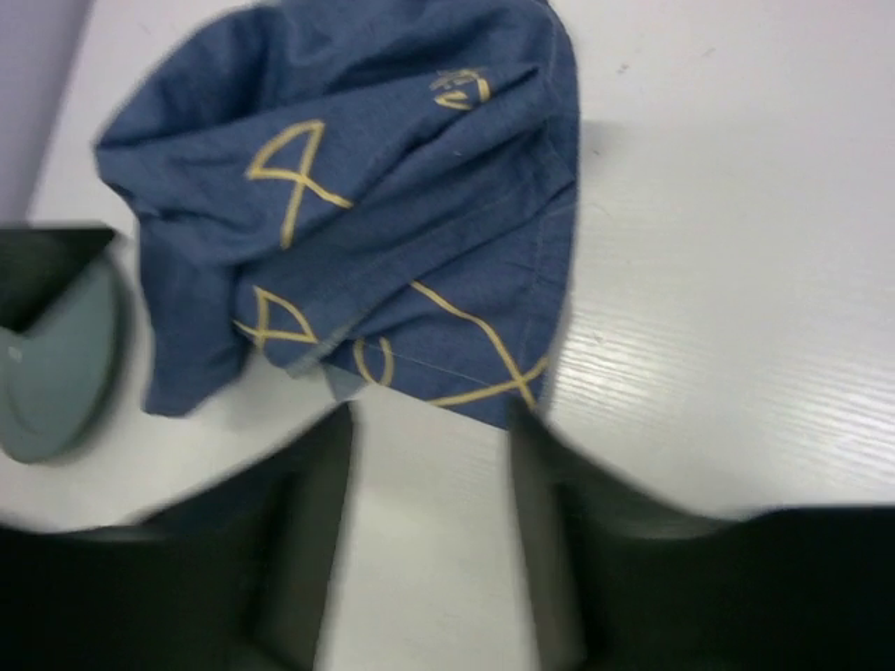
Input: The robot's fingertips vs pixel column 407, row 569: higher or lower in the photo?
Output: higher
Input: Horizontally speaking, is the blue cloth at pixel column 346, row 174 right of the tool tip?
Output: no
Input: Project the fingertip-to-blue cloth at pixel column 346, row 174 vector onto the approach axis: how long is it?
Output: about 16.5 cm
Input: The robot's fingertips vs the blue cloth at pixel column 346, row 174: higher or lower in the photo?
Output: lower
